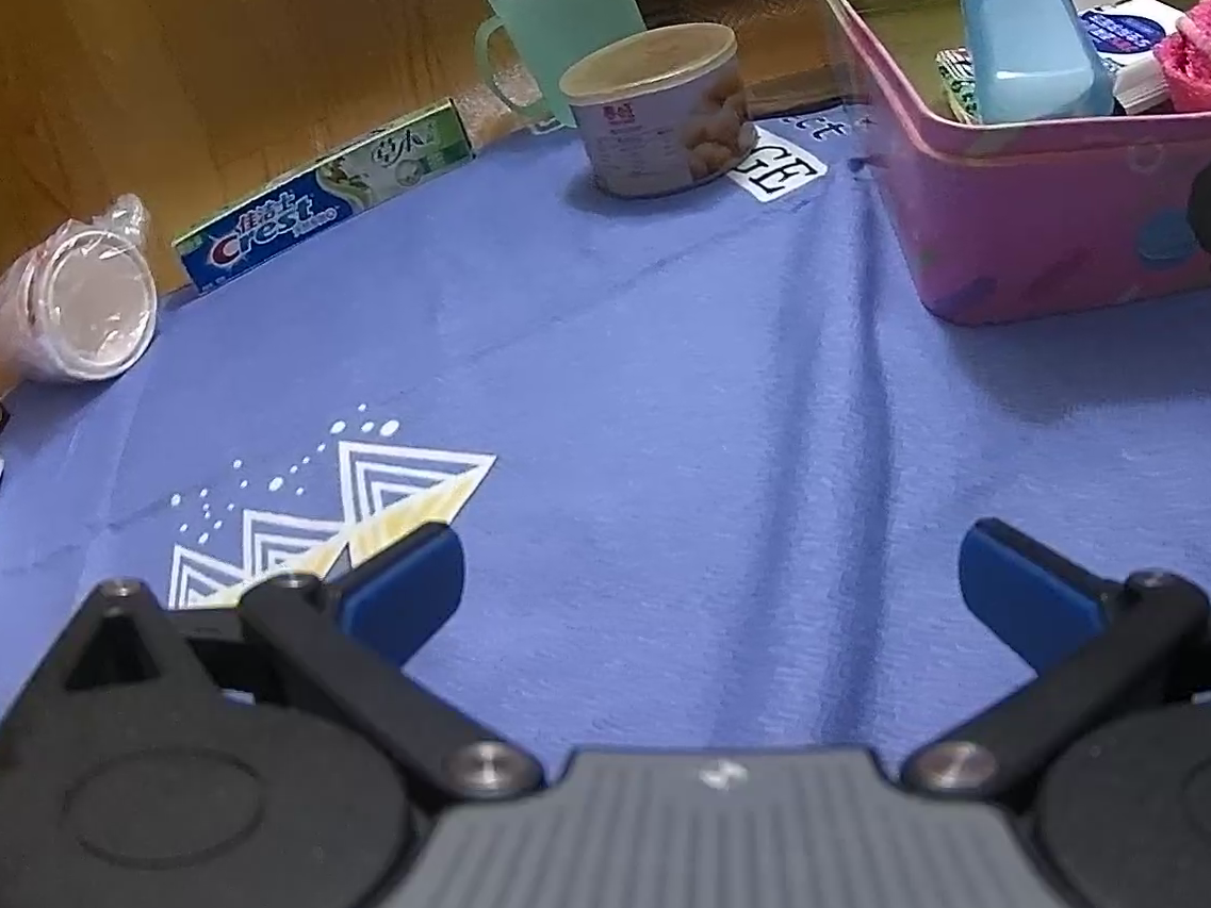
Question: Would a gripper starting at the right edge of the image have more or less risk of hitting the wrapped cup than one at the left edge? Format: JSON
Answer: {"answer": "less"}

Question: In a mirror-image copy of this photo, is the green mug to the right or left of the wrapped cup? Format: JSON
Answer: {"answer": "left"}

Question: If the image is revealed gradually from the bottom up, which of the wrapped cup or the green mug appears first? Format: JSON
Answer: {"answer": "the wrapped cup"}

